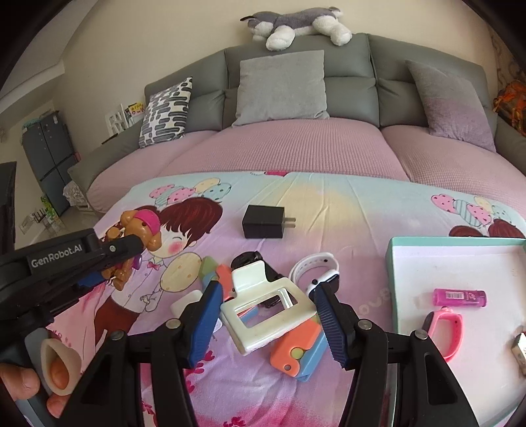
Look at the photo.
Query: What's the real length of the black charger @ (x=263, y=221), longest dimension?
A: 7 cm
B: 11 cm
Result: A
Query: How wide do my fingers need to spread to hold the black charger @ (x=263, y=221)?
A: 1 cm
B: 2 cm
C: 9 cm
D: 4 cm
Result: D
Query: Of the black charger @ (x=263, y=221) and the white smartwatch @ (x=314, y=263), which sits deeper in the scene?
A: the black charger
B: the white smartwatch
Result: A
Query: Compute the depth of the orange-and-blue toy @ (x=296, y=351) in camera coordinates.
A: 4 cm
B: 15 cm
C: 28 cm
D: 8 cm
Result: B
